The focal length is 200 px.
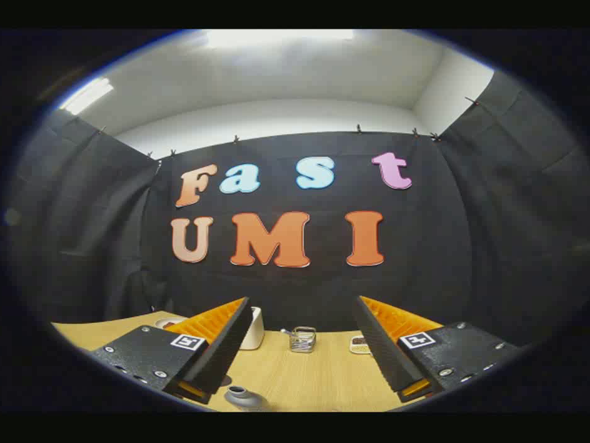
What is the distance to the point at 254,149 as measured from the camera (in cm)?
113.0

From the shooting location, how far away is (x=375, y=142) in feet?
3.44

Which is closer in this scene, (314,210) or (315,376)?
(315,376)

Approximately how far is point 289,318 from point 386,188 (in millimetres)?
876

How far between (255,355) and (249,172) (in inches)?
39.61

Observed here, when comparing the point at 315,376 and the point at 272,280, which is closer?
the point at 315,376

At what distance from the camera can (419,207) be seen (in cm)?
91.9

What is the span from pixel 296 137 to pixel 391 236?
815 millimetres

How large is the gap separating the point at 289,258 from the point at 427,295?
0.73 m

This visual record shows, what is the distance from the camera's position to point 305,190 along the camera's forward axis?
101.0cm

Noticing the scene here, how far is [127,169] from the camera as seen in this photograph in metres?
0.96

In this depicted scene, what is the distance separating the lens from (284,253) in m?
0.94

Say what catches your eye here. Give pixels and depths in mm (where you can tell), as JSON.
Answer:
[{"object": "grey bottle", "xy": [244, 398]}, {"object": "white cup", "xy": [255, 330], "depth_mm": 669}, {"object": "wooden table", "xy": [324, 377], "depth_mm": 415}, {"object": "small light dish", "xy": [358, 345], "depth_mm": 638}, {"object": "small clear glass cup", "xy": [303, 338]}]

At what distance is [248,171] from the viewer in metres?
1.09

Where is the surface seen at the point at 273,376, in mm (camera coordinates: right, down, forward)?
(-66, 523, 431)

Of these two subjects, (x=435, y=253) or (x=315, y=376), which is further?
(x=435, y=253)

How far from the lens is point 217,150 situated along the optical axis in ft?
3.85

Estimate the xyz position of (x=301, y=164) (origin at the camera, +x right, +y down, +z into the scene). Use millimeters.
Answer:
(34, -351, 1056)
